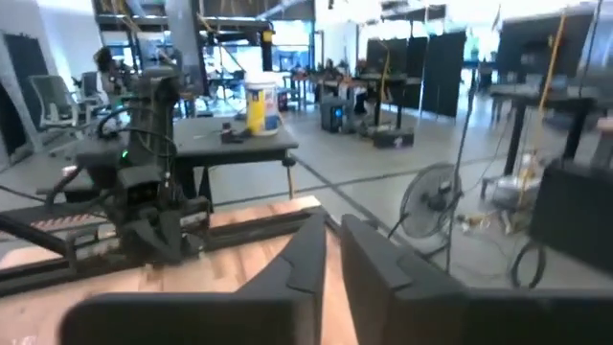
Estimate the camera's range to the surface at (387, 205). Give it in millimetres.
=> 2559 mm
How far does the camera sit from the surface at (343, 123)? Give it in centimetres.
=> 473.7 cm
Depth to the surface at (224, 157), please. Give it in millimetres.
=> 952 mm
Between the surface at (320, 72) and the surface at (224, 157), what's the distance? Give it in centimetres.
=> 445.2 cm
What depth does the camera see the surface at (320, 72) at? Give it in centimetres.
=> 507.3 cm
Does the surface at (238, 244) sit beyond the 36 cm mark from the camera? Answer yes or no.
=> yes
